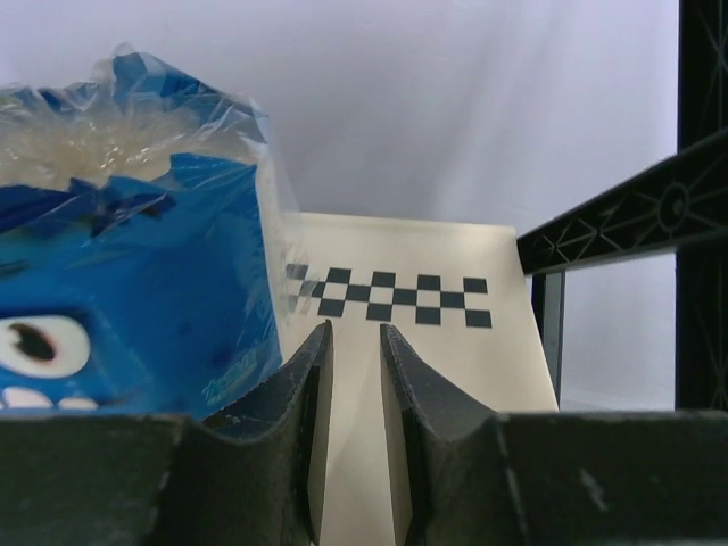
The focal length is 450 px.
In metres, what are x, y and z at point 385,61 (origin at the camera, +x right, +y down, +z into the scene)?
(0.016, -0.149, 0.311)

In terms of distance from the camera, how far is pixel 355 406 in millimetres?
180

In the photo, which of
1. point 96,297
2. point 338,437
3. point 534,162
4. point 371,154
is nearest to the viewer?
point 96,297

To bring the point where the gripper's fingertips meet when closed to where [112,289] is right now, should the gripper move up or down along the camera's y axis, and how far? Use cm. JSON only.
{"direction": "up", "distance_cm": 1.7}

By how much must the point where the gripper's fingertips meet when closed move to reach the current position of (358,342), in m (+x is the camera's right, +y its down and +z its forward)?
(0.001, 0.011, 0.059)

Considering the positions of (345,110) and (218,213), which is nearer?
(218,213)

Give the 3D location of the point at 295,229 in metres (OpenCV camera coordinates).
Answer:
(-0.041, -0.028, 0.277)

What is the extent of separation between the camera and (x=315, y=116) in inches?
13.69

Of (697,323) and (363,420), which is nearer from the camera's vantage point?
(697,323)

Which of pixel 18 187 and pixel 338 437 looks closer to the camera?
pixel 18 187

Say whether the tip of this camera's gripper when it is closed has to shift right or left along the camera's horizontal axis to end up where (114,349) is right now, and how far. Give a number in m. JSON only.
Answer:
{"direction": "left", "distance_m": 0.054}

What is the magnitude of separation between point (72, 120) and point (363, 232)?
17.3 cm

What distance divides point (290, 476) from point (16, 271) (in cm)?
6.5

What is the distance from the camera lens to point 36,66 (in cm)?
38.1

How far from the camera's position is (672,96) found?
27.5 centimetres

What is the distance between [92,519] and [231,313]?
0.09 m

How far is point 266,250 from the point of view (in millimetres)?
129

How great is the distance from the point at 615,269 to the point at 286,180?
282mm

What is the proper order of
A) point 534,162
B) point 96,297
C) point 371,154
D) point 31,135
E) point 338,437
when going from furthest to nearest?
point 371,154
point 534,162
point 338,437
point 31,135
point 96,297

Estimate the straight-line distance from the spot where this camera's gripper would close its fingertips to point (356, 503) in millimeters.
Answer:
57

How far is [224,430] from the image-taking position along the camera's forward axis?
0.224 ft

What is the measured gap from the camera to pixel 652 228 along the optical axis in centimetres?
13.9

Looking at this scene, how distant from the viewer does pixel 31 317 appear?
0.09 metres

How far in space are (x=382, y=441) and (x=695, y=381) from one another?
10.3 cm

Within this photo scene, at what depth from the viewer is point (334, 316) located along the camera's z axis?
222mm

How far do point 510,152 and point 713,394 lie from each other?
24.4cm

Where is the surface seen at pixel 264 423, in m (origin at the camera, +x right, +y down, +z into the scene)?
(-0.016, 0.025, 0.073)
